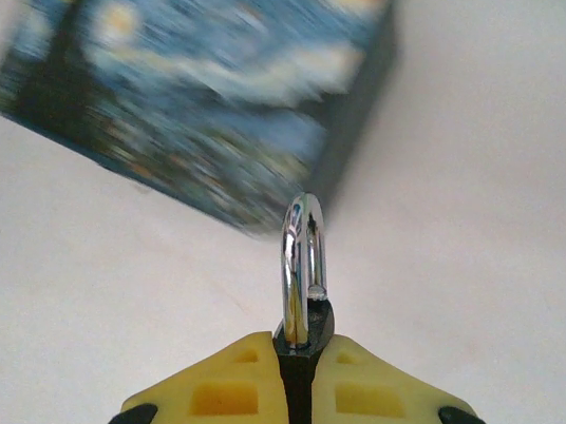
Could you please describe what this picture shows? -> A yellow and black gripper holds an object with a shiny metal loop, which looks like a padlock's shackle, above a pale surface where a box-shaped item decorated with a swirling blue night-sky painting lies.
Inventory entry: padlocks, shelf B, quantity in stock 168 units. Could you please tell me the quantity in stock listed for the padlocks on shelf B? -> The listed quantity in stock is 168 units.
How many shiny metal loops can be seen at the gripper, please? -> There is one shiny metal loop.
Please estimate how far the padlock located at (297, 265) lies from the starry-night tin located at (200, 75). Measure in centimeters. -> 11.6
